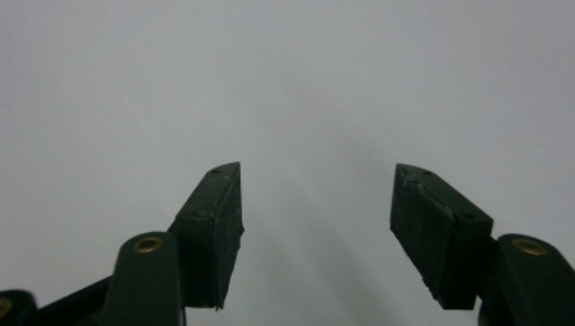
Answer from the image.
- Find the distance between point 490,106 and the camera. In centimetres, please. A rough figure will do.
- about 21 centimetres
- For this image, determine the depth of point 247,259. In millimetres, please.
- about 173 millimetres
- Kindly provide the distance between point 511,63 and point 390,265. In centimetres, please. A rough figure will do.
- about 16 centimetres
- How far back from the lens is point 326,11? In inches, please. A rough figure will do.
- about 9 inches
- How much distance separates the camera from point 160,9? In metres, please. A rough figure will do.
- about 0.24 metres
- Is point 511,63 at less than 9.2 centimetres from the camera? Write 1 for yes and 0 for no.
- 0
